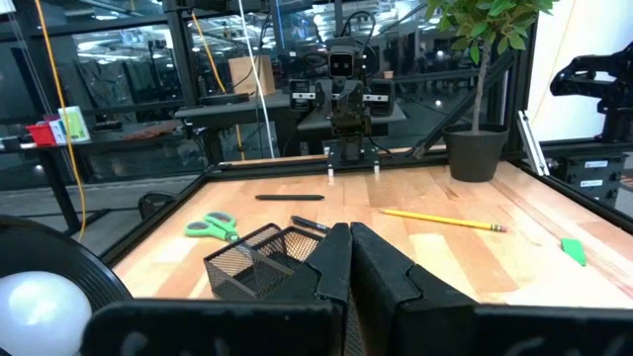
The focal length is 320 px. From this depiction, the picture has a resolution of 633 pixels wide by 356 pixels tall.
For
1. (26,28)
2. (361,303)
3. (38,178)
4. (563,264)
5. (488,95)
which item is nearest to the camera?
(361,303)

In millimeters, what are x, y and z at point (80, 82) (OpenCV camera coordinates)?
(-2575, -1061, 3413)

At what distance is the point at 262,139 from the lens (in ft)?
3.72

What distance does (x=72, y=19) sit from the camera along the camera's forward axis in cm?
324.9

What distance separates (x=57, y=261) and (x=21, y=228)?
3.0 centimetres

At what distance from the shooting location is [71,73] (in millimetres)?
3388

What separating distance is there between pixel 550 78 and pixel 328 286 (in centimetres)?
84.2

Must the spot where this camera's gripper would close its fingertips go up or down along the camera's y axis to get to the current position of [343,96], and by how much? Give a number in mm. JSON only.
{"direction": "up", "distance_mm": 158}

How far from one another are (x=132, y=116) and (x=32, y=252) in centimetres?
383.0

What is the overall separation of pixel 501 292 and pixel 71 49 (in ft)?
14.31

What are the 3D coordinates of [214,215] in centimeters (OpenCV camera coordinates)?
(-19.6, 6.3, 59.5)

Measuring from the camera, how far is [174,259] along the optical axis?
0.47 m

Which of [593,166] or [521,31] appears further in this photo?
[593,166]

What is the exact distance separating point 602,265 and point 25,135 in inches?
114.08

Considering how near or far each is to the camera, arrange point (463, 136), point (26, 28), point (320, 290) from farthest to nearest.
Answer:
point (26, 28) → point (463, 136) → point (320, 290)

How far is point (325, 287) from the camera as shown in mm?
62

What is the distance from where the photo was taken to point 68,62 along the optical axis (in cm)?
336.0

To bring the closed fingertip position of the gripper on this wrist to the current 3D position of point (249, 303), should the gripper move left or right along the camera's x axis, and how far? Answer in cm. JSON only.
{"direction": "left", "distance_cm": 1.8}

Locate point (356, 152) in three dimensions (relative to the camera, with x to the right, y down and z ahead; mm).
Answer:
(88, -67, 760)

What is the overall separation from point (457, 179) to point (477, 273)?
1.035ft

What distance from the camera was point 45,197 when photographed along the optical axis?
351.0cm

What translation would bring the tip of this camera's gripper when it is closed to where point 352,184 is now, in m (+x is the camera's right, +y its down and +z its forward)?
(0.062, -0.012, 0.587)

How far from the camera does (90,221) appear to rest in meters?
2.86

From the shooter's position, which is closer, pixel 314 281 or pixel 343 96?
pixel 314 281

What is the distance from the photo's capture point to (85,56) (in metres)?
3.35

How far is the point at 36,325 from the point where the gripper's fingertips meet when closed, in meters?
0.17

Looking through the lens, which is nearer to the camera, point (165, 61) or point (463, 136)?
point (463, 136)
